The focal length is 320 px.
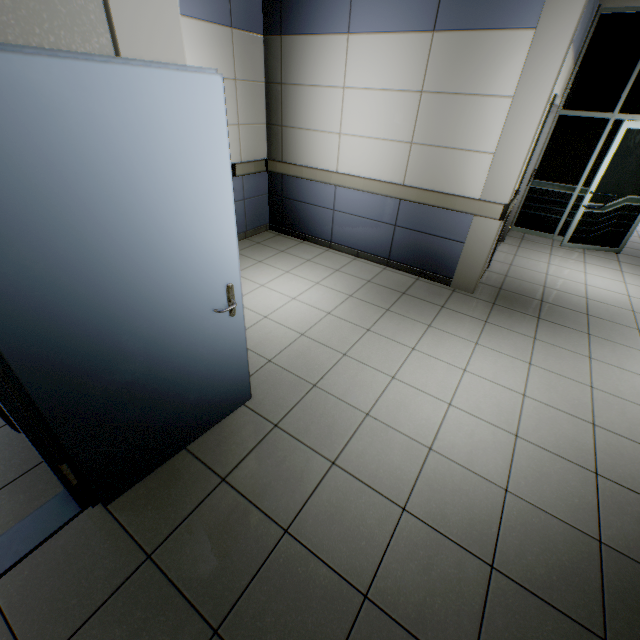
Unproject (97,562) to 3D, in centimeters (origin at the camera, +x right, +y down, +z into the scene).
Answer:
(-113, 123, 162)

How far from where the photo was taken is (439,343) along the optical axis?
328 cm

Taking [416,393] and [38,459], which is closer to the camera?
[38,459]

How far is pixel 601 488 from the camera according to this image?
2.11m

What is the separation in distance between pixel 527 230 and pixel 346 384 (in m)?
5.82

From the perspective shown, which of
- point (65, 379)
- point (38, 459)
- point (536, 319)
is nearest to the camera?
point (65, 379)

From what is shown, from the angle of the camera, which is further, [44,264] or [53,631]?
[53,631]

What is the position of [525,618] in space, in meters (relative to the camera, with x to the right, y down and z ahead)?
(0.99, 1.44, 1.54)

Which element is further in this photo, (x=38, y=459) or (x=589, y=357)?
(x=589, y=357)

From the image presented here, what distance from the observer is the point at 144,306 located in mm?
1504

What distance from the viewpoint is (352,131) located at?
4.14m

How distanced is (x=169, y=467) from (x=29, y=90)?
196cm

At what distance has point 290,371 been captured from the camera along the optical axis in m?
2.82

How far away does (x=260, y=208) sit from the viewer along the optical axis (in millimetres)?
5355

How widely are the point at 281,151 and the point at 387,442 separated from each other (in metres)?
4.43

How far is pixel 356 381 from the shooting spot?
109 inches

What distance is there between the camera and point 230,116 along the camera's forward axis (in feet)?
14.0

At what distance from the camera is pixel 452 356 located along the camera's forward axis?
3125 mm

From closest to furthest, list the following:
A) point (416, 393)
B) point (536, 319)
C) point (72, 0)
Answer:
point (72, 0) → point (416, 393) → point (536, 319)

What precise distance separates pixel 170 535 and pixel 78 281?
1.42 m

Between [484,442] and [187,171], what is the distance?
254cm

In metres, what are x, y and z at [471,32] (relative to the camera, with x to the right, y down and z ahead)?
(1.46, -2.78, 3.09)

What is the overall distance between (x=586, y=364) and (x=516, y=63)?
9.71 ft
